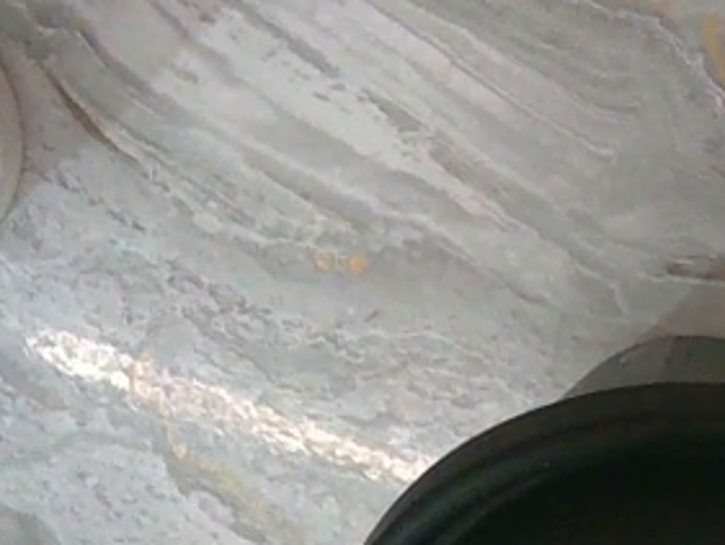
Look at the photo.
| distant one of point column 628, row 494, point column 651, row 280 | Point column 651, row 280. |
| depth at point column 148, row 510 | 241 mm. |
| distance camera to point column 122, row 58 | 222 mm. |
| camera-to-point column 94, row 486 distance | 244 mm. |
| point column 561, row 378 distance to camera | 211 mm. |
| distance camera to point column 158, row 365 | 233 mm. |
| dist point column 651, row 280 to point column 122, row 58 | 119 mm. |
